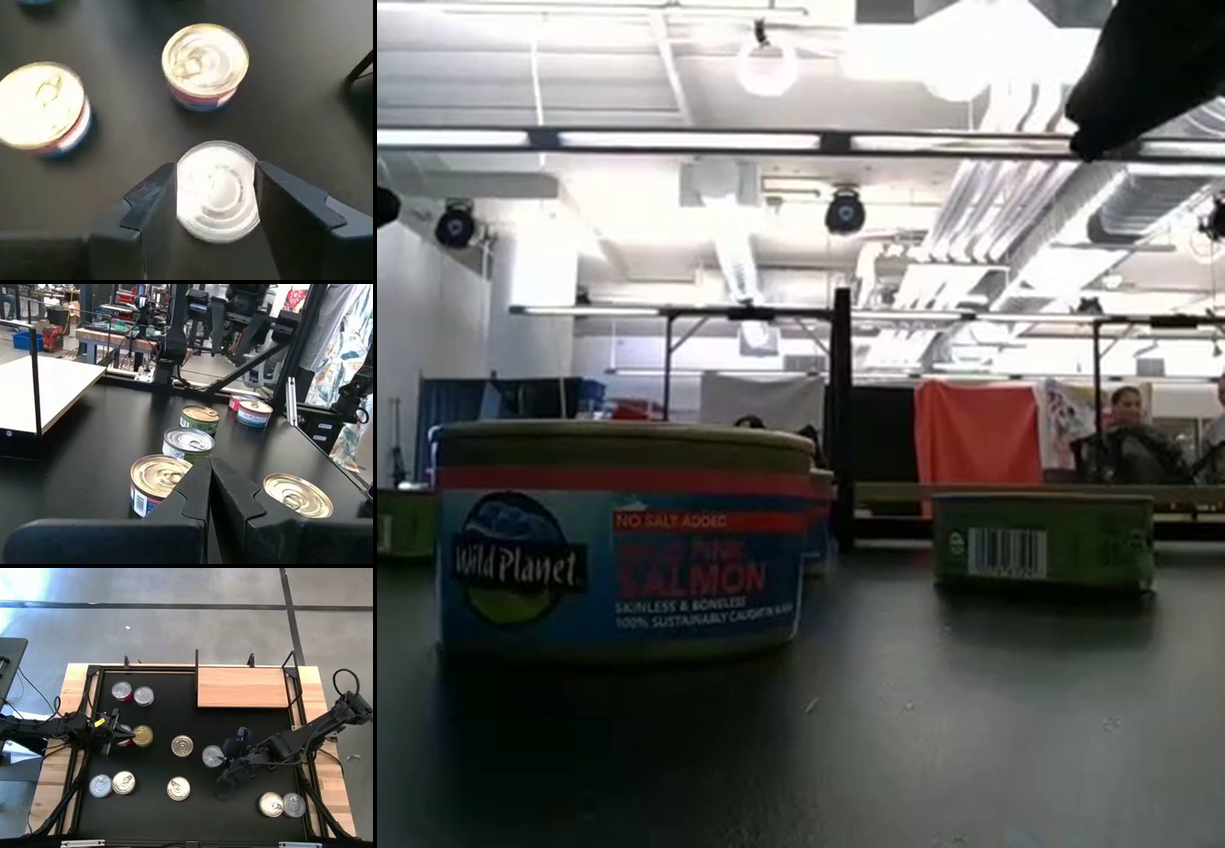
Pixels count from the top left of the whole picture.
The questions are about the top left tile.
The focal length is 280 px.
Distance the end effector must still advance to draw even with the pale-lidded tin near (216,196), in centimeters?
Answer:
10.9
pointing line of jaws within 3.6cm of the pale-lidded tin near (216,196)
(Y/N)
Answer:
N
